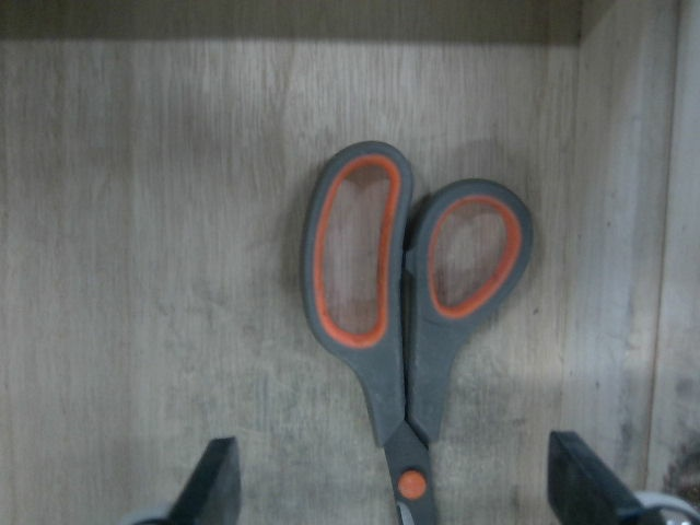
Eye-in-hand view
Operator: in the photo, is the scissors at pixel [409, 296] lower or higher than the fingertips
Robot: higher
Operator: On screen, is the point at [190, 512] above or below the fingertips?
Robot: below
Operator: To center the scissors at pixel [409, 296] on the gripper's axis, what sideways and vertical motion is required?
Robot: right by 0.8 centimeters, up by 4.4 centimeters
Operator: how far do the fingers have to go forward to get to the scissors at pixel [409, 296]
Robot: 2.1 centimeters
